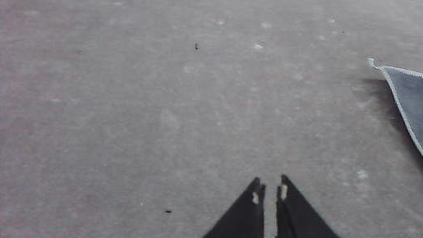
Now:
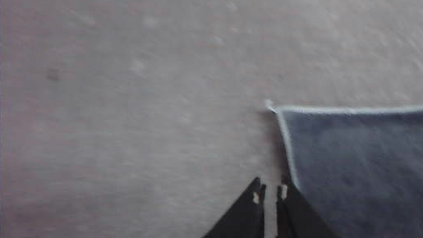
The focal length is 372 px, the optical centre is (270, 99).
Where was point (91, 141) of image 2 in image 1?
[222, 80]
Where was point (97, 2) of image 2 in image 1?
[226, 14]
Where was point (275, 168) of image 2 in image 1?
[381, 113]
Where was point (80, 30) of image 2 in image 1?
[214, 26]
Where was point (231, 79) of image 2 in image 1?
[334, 57]
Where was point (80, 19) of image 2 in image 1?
[214, 21]
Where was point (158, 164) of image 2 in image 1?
[274, 98]
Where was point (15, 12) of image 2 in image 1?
[169, 16]
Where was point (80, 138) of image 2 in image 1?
[214, 78]
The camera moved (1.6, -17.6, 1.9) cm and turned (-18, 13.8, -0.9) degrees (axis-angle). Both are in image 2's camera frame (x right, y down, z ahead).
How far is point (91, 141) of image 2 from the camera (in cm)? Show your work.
In image 1: (222, 80)
Lens distortion: small
Corrected for the turn = (222, 80) rotated by (18, -13.8, 0.9) degrees = (119, -51)
Shift in y = -51 - 141 = -192 px
Pixels from centre = -51 - 99 = -150 px
Depth = (focal length * move down - pixels from centre * move ahead) / shift = (372 * (-17.6) - (-150) * 1.9) / (-192) = (-6547.2 - (-285)) / (-192) = -6262.2 / (-192) = 32.6 cm
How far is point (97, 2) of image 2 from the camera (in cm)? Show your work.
In image 1: (226, 14)
Lens distortion: small
Corrected for the turn = (226, 14) rotated by (18, -13.8, 0.9) degrees = (119, -137)
Shift in y = -137 - 2 = -139 px
Pixels from centre = -137 - 99 = -236 px
Depth = (focal length * move down - pixels from centre * move ahead) / shift = (372 * (-17.6) - (-236) * 1.9) / (-139) = (-6547.2 - (-448.4)) / (-139) = -6098.8 / (-139) = 43.9 cm
